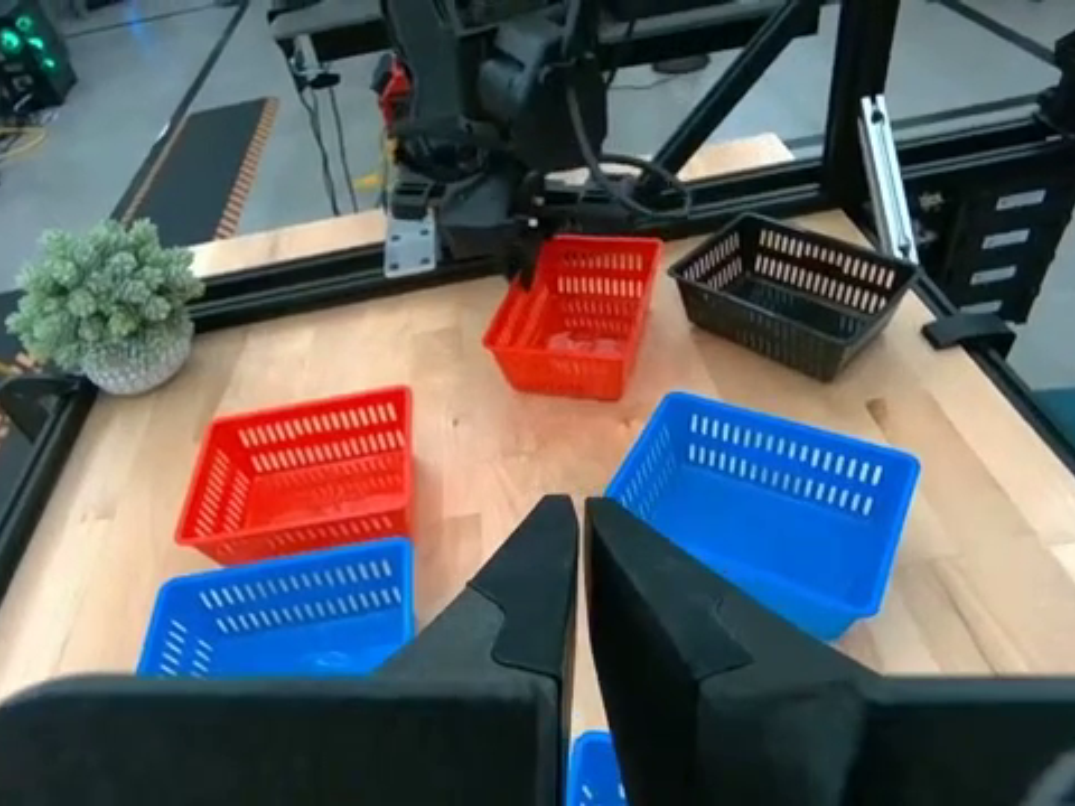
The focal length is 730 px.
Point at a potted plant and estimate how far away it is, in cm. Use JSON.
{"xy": [108, 303], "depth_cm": 57.1}
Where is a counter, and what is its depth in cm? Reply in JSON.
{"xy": [466, 437], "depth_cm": 55.1}
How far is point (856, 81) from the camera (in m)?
0.614
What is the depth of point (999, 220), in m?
0.708
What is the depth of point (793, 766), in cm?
4.2
